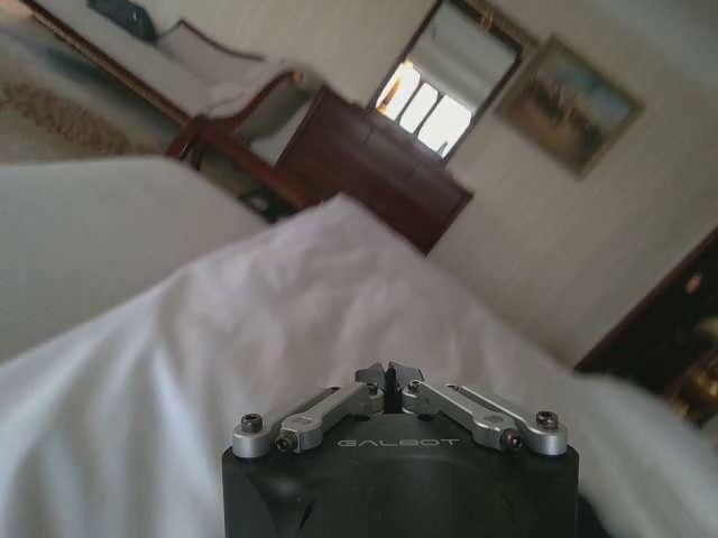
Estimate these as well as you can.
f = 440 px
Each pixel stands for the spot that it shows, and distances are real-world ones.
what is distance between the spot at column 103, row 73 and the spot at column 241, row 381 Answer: Best guess: 3.48 m.
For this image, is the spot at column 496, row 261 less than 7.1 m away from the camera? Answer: Yes
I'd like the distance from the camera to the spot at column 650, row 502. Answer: The depth is 0.82 m.
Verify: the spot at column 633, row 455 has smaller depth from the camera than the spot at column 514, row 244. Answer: Yes
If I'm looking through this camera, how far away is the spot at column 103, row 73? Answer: It's 3.05 m away.
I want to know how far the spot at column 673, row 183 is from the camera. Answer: It's 3.06 m away.
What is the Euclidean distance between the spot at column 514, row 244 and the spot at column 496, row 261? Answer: Around 0.18 m, point to point.
